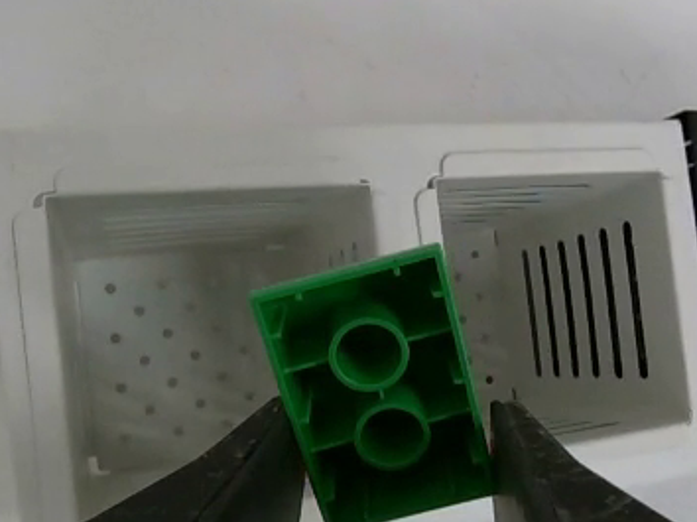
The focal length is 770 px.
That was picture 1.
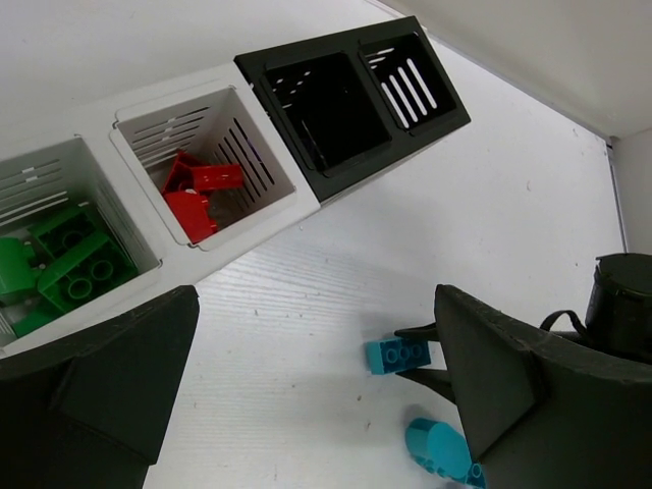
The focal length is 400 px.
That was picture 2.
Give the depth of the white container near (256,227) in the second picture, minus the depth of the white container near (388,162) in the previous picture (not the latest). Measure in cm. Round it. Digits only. 3
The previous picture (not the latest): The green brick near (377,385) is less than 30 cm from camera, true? Yes
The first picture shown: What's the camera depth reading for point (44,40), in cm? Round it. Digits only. 30
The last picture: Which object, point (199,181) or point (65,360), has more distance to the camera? point (199,181)
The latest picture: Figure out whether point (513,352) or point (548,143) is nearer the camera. point (513,352)
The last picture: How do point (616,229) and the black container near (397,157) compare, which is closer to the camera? black container near (397,157)
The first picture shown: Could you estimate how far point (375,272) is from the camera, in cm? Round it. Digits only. 13
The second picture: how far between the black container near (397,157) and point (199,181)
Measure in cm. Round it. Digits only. 14
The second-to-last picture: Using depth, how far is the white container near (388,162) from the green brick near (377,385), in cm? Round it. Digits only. 8
